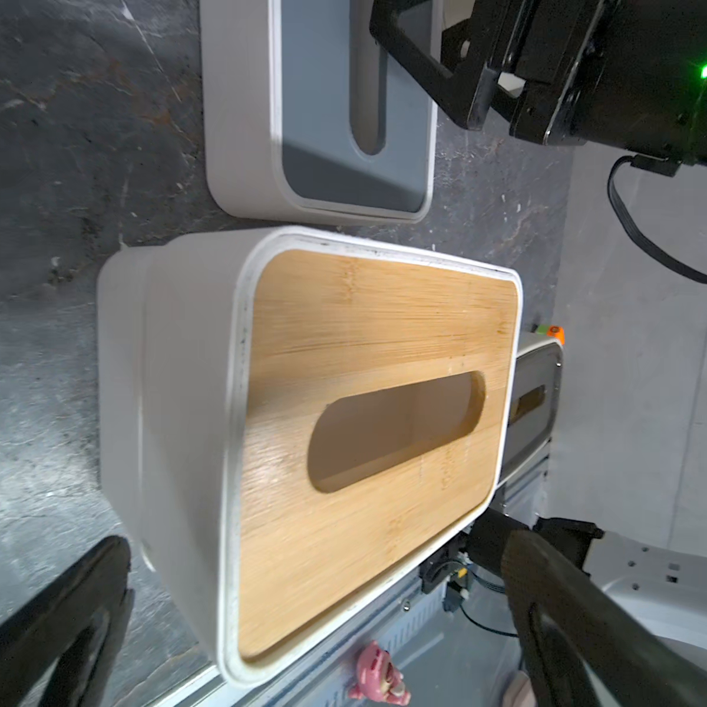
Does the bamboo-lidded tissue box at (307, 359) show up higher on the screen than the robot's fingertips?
Yes.
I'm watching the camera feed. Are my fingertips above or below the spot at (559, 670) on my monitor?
In the picture, the fingertips are above the spot at (559, 670).
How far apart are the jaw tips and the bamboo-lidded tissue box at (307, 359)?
That's about 48 mm.
